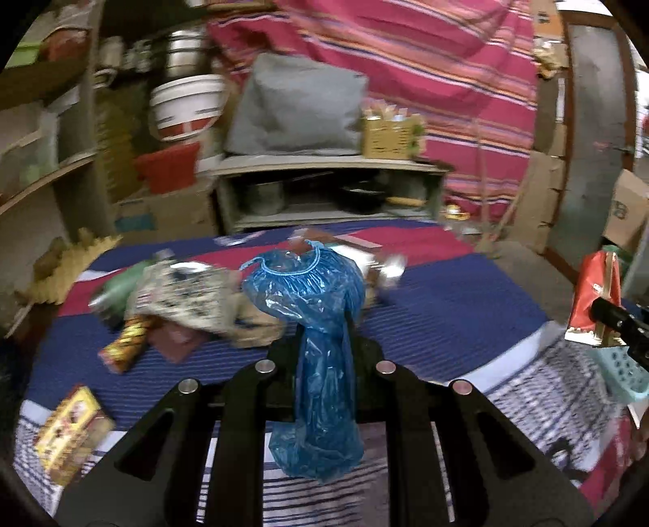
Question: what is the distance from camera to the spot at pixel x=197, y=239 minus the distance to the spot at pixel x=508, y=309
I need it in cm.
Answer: 14.1 cm

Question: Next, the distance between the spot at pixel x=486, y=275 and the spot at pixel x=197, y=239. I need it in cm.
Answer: 46.3 cm

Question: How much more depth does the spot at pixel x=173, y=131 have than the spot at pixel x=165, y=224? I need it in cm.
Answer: 9.3 cm

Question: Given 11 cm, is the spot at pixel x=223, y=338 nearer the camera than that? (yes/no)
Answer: no

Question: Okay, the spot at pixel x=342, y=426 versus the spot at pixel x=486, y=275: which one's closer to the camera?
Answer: the spot at pixel x=342, y=426

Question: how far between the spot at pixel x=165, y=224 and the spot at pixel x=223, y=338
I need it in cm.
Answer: 51.9 cm

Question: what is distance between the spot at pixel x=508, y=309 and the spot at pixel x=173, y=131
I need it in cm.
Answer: 101.8 cm

